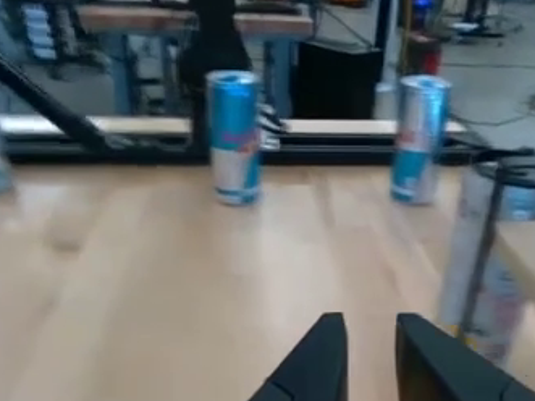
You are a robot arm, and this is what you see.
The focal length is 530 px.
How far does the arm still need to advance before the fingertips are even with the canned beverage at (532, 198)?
about 176 mm
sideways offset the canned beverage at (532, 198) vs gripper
right 104 mm
